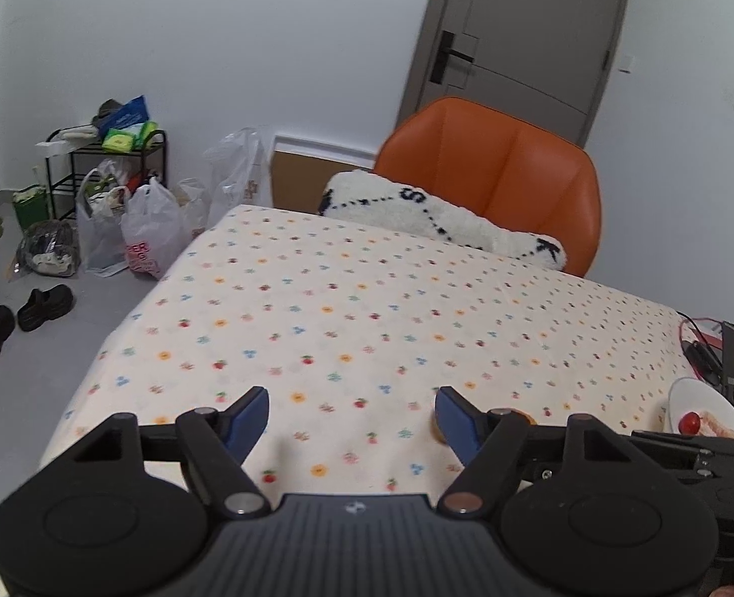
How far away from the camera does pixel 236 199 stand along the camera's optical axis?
1332mm

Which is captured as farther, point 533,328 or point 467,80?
point 467,80

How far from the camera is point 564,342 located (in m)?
0.326

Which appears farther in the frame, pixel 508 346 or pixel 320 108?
pixel 320 108

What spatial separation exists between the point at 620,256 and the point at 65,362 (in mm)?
2029

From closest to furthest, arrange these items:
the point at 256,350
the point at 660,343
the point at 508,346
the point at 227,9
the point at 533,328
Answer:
1. the point at 256,350
2. the point at 508,346
3. the point at 533,328
4. the point at 660,343
5. the point at 227,9

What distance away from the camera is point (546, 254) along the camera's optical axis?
2.064 feet

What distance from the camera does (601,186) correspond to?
133.0 centimetres

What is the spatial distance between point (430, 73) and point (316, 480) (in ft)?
5.101

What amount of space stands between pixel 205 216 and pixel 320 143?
0.572m

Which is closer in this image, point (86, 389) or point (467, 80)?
point (86, 389)

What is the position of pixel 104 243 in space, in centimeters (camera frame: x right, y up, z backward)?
(-103.6, 22.3, -120.3)

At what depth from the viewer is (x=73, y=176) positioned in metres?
1.410

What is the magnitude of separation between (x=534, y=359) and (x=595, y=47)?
1.735 metres

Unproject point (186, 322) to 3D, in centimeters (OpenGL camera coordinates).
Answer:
(-12.5, -1.6, -23.7)

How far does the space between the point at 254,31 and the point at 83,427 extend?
5.222ft

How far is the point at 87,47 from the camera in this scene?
43.07 inches

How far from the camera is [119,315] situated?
114.8 centimetres

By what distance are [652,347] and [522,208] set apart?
0.430 metres

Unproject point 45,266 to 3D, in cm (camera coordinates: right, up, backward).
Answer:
(-134.6, 14.5, -113.3)

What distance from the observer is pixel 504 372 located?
0.273 meters

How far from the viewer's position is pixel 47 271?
3.772ft

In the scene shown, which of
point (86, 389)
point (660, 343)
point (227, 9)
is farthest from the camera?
point (227, 9)
